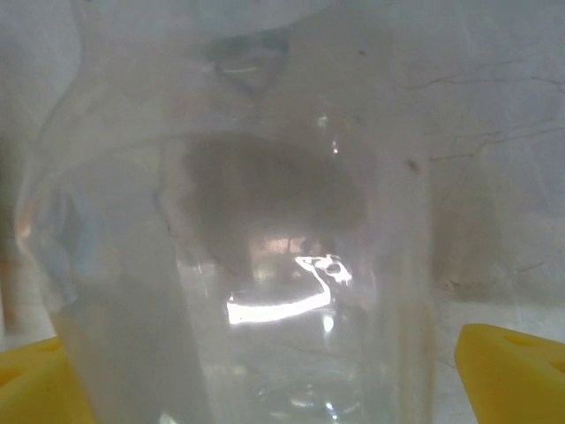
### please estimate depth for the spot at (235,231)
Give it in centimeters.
It's about 10.1 cm away.

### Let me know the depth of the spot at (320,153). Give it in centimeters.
Close to 9.0 cm.

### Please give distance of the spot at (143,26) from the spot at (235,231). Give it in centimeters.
Around 5.8 cm, point to point.

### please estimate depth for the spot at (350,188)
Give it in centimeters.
Approximately 9.3 cm.

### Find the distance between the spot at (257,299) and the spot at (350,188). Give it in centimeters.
It comes to 4.5 cm.

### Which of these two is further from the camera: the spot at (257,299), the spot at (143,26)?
The spot at (257,299) is deeper.

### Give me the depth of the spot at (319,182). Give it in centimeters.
The depth is 9.3 cm.

